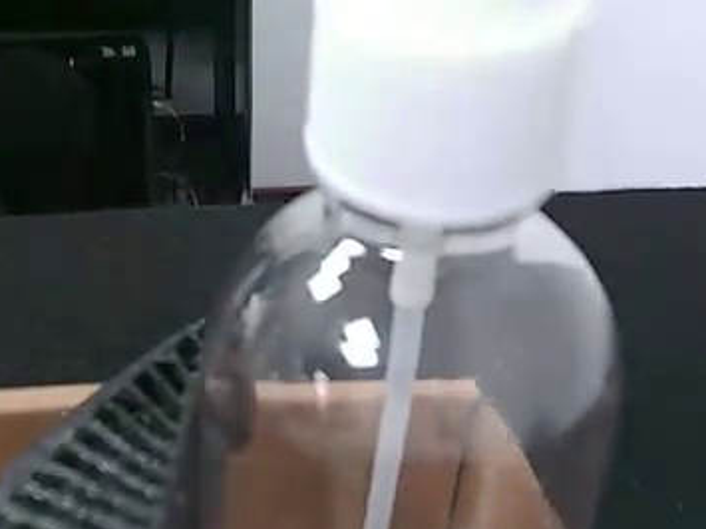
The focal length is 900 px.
- For this photo, is the spot at (223, 134) or the spot at (116, 88) closer to the camera?
- The spot at (116, 88)
- For this photo, is the spot at (430, 406) or the spot at (118, 339) closer to the camera?
- The spot at (430, 406)
- For this photo, is the spot at (647, 237) or the spot at (699, 351) closer to the camera?
- The spot at (699, 351)
- Is the spot at (643, 309) less than 15 cm away from where the picture was taken? (yes/no)
- No
- How far from the spot at (643, 309) is the spot at (647, 237)? Round it.
- 4 cm
